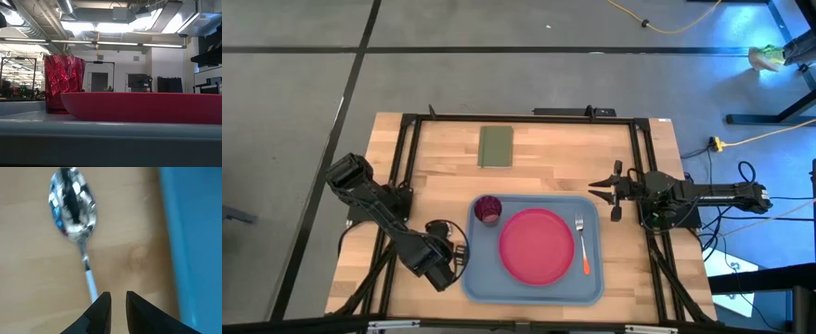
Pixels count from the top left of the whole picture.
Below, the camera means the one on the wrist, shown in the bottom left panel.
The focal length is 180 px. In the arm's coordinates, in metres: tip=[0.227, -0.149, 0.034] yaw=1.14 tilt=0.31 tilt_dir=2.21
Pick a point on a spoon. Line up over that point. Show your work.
Spoon: at (72, 203)
Spot straight below the gripper: (100, 283)
Offset right in the picture ~ -0.025 m
Offset up in the picture ~ 0.070 m
Picture right, in the arm's axes = (cos(yaw), sin(yaw)) = (cos(1.14), sin(1.14)) = (0.418, 0.909)
Picture up, in the arm's axes = (-sin(yaw), cos(yaw)) = (-0.909, 0.418)
Move = offset right * picture right + offset up * picture up = -0.025 * (0.418, 0.909) + 0.070 * (-0.909, 0.418) = (-0.074, 0.007) m
Target = tip + move = (0.227, -0.149) + (-0.074, 0.007) = (0.153, -0.142) m
Length of the move = sqrt((-0.074)**2 + 0.007**2) = 0.074 m
Lined up before moving (within 0.02 m)? 0.074 >= 0.02, so no
